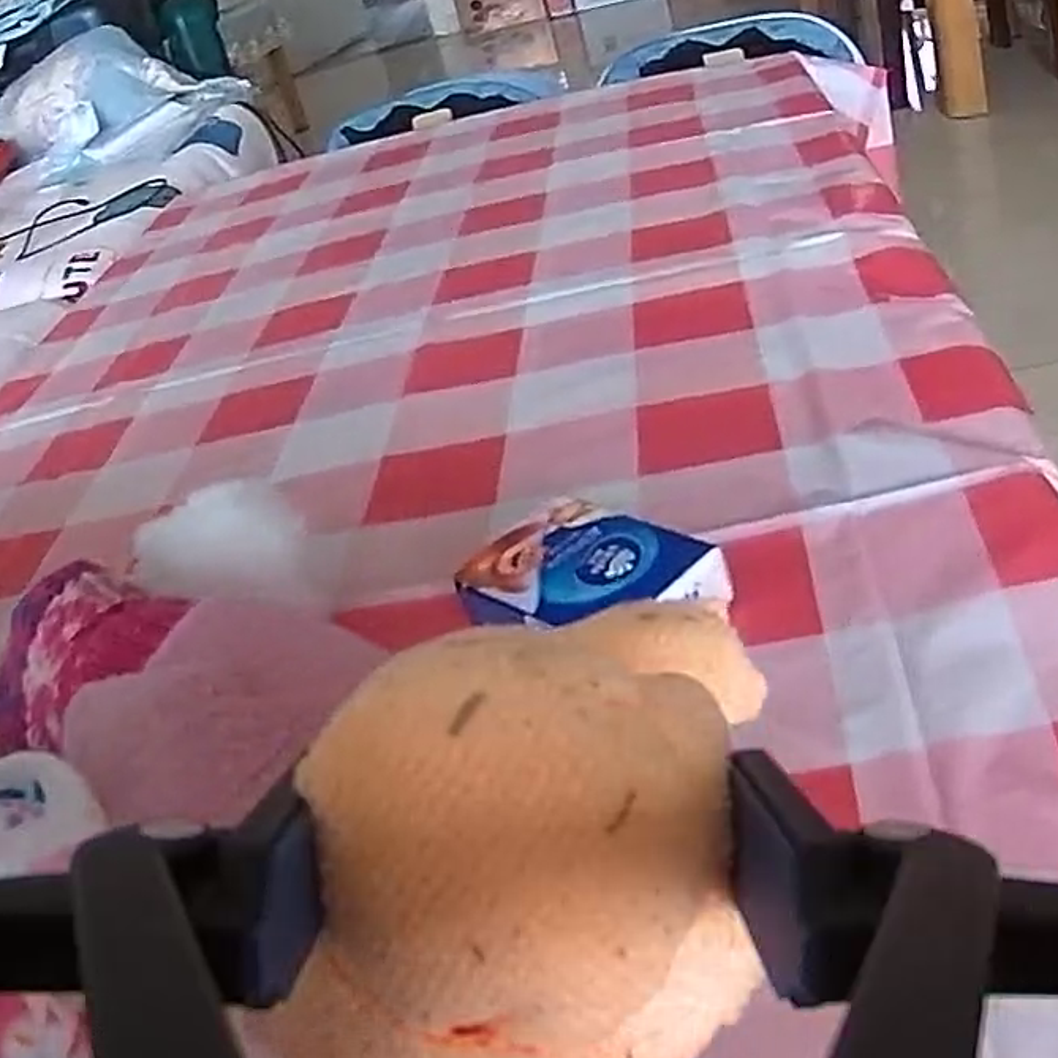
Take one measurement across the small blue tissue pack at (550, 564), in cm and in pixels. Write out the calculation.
True span ~ 7.4 cm
Edge pixels: (454, 578), (705, 542)
Span in pixels = sqrt((705 - 454)**2 + (578 - 542)**2) = 254 px
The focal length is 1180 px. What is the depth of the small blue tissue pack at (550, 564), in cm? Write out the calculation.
Distance = focal length * true span / span in pixels = 1180 * 7.4 / 254 = 34.4 cm
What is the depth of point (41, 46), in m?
1.679
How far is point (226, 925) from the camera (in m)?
0.090
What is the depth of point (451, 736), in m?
0.114
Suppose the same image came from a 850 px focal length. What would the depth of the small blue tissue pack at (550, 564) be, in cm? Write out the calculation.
Distance = focal length * true span / span in pixels = 850 * 7.4 / 254 = 24.8 cm
